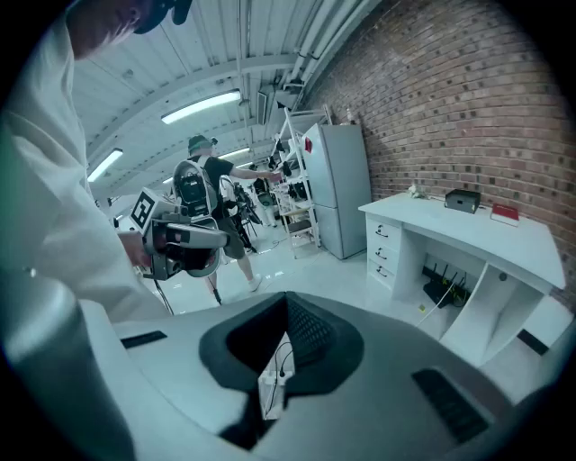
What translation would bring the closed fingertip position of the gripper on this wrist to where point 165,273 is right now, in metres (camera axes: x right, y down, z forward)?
(-0.208, 0.027, 0.076)

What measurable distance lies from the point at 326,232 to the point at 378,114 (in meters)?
1.452

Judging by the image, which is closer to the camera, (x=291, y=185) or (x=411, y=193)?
(x=411, y=193)

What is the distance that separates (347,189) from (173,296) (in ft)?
9.117

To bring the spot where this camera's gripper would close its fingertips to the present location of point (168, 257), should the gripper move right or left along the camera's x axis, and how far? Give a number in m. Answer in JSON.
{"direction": "left", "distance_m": 0.199}

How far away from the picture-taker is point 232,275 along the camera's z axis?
6.188 feet

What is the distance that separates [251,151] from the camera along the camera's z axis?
3.857 metres

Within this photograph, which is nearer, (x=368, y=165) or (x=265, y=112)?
(x=368, y=165)

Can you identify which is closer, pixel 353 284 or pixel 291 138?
pixel 353 284

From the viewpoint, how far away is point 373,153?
48.58 inches

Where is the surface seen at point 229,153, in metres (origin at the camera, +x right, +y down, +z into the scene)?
(-1.826, -2.287, 3.713)

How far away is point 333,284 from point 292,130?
1876mm

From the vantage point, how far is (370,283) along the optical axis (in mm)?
1107

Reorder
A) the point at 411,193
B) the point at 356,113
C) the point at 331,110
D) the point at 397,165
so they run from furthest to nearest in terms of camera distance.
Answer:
1. the point at 331,110
2. the point at 356,113
3. the point at 397,165
4. the point at 411,193

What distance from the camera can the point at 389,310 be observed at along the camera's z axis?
2.693 feet

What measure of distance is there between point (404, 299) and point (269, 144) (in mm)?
4714

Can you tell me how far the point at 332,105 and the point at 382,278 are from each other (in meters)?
2.189

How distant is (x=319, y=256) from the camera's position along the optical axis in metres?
1.784

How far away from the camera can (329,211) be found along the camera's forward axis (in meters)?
1.448

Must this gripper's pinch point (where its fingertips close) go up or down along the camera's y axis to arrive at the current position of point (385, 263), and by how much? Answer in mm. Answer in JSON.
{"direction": "down", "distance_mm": 224}

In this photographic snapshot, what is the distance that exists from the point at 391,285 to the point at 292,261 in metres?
1.221

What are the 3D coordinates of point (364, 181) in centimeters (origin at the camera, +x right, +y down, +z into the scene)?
(85.6, -51.2, 135.5)

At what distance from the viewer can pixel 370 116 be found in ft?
3.443

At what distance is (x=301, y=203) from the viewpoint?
2055mm

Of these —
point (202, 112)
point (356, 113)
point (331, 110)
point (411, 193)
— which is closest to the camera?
point (411, 193)

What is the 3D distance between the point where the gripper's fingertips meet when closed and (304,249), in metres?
1.981

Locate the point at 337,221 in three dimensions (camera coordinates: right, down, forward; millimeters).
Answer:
(531, -68, 1397)
